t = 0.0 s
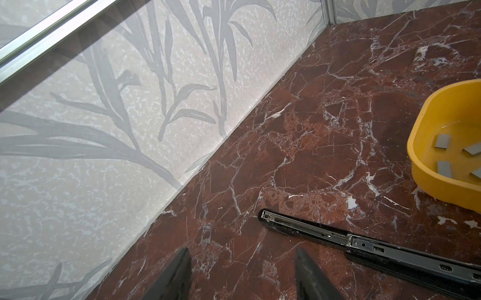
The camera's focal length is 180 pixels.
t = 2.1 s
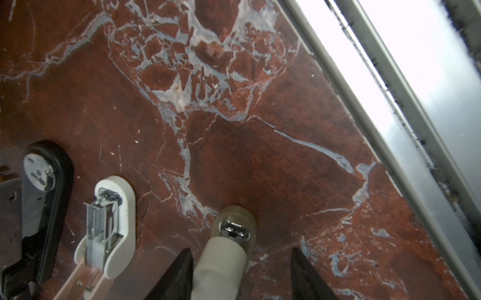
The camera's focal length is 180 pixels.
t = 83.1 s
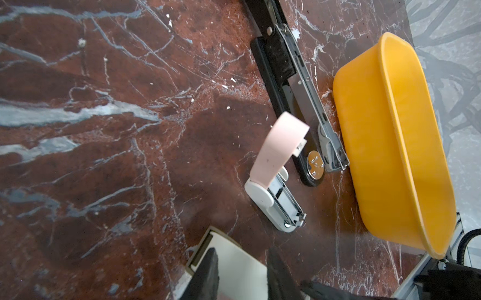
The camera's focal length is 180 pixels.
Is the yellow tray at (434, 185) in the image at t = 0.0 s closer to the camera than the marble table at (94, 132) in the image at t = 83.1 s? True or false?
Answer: False
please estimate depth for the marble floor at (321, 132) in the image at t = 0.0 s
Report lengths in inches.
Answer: 16.0
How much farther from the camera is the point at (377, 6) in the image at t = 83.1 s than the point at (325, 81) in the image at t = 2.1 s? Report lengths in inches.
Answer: 12.9
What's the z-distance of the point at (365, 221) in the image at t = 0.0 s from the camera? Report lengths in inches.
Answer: 10.5
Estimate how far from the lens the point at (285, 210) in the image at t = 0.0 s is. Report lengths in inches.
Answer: 13.2
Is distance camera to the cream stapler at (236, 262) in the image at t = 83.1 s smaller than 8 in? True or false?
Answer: True
